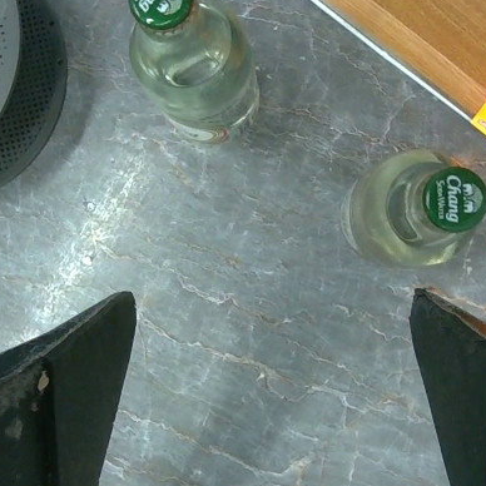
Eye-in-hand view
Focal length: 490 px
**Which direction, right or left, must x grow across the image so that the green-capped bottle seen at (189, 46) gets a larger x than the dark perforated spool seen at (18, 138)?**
right

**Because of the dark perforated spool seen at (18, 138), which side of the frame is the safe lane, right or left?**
right

